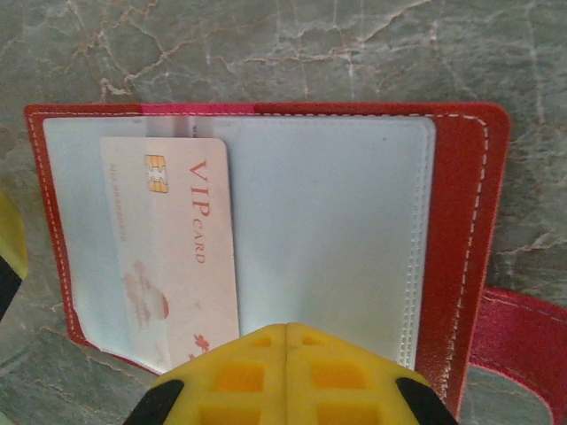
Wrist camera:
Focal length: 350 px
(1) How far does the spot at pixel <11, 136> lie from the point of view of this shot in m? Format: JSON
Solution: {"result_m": 0.153}
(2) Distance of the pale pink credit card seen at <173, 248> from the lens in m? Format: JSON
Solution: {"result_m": 0.117}
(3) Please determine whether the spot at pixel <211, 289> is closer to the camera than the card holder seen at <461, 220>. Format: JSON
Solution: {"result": false}
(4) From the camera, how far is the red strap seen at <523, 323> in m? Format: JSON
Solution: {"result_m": 0.079}
